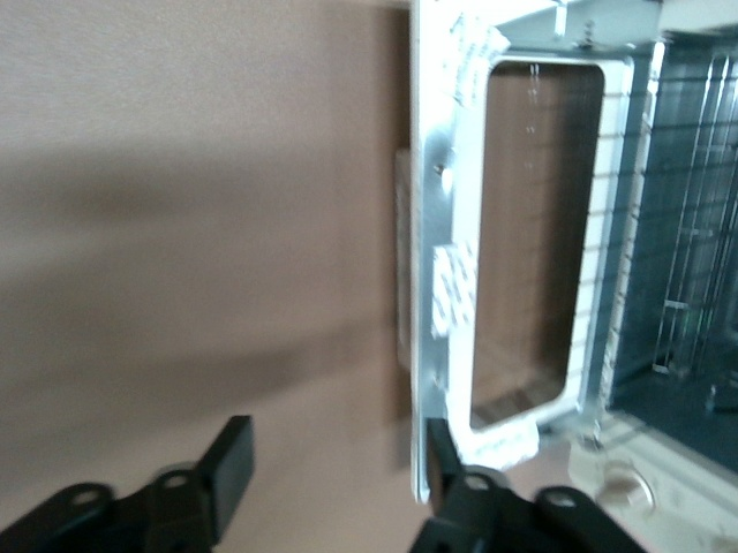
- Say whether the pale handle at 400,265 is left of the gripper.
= No.
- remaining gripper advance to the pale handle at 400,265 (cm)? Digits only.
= 12.0
